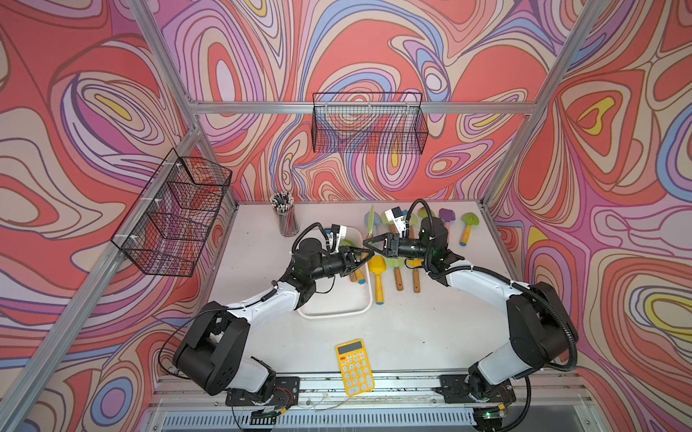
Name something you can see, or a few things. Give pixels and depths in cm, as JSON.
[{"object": "pencil cup", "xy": [282, 202], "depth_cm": 97.2}]
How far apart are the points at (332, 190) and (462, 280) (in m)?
0.764
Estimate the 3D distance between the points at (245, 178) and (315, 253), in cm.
70.2
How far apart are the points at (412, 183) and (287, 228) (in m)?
0.587
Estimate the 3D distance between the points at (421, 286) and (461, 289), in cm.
34.2
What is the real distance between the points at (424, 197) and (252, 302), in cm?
97.3
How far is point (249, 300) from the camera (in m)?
0.525
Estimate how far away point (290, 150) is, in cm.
106.1
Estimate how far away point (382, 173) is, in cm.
115.5
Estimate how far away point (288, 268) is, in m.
0.683
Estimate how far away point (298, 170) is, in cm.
113.8
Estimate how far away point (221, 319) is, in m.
0.483
